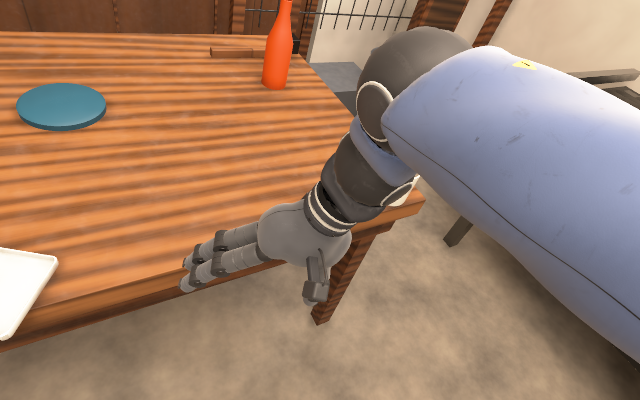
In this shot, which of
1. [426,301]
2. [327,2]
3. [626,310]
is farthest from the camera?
[327,2]

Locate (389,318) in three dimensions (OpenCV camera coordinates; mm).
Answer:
(302, 515, 1598)

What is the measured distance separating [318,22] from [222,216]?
7.518ft

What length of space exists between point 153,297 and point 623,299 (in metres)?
0.786

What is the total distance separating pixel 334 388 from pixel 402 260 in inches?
28.51

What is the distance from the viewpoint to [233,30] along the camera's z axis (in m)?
2.127

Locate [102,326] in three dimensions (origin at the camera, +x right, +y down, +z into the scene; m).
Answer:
(-0.773, 0.450, 1.307)

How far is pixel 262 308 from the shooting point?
1493 millimetres

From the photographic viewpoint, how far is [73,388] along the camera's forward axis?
116.2cm

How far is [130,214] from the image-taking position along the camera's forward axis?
0.729 meters

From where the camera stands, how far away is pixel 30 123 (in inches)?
32.41

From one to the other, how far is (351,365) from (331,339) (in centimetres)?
12.2

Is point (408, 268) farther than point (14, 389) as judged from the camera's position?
Yes

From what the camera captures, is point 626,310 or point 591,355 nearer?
point 626,310

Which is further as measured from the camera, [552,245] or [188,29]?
[188,29]

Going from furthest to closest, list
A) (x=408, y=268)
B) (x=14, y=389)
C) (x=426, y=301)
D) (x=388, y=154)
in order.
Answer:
(x=408, y=268) → (x=426, y=301) → (x=14, y=389) → (x=388, y=154)

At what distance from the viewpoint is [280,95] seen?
1.160 metres

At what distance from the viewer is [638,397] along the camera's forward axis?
1618 millimetres

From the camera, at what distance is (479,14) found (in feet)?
7.738

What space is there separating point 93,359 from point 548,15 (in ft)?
8.718

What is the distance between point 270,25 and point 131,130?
1895mm

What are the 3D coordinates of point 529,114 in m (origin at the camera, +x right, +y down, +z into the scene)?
(0.096, -0.039, 0.169)

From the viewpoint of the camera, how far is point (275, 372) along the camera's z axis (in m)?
1.336
